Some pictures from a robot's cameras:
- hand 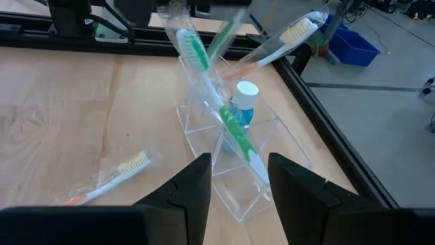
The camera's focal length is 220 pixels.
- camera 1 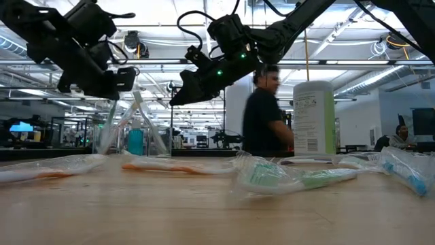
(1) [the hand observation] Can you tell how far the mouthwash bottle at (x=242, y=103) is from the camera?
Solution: 21.5 centimeters
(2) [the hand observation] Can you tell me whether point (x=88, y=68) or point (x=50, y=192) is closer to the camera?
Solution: point (x=50, y=192)
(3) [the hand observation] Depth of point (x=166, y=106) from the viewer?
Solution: 30.9 centimeters
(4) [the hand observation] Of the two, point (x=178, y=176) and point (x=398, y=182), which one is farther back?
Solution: point (x=398, y=182)
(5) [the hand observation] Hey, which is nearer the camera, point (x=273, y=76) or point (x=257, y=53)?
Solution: point (x=257, y=53)
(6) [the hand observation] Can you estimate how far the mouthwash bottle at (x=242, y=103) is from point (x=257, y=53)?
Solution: 6.2 centimeters
